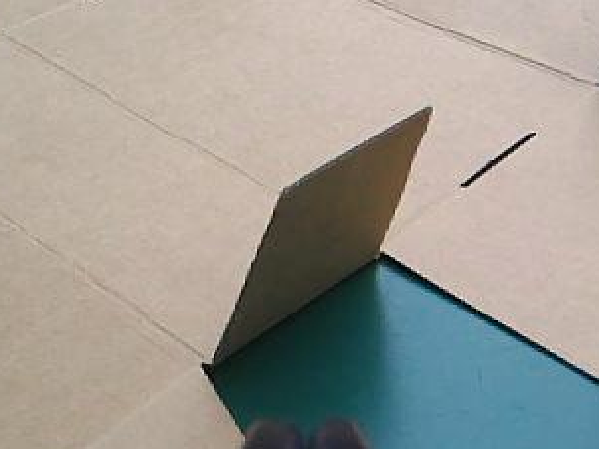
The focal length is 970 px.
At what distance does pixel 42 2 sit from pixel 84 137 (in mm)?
146

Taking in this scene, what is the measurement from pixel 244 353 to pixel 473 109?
202 mm

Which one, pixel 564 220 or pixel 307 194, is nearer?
pixel 307 194

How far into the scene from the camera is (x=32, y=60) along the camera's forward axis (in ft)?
1.71

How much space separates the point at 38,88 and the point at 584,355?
0.30m

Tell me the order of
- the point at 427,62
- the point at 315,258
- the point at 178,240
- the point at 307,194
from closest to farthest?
the point at 307,194 < the point at 315,258 < the point at 178,240 < the point at 427,62

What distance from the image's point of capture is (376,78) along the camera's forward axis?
0.52 m

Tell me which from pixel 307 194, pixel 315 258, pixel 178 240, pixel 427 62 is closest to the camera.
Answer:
pixel 307 194

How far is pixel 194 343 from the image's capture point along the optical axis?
363 mm

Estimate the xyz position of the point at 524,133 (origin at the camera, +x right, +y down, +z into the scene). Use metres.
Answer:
(0.110, -0.045, 0.481)

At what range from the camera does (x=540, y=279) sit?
397 mm

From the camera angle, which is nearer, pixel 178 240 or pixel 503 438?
pixel 503 438

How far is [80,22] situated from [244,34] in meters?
0.09

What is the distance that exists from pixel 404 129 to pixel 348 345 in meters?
0.09

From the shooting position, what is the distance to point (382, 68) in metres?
0.53

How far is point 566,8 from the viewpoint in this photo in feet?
1.92

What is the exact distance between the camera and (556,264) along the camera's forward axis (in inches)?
15.92

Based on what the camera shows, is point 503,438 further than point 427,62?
No

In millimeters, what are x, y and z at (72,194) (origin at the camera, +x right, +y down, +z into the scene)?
(-100, -13, 431)

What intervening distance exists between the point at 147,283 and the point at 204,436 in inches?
3.18

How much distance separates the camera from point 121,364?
1.159 ft

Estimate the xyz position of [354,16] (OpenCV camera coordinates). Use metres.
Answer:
(0.032, -0.121, 0.572)

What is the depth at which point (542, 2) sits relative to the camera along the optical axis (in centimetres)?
59.1
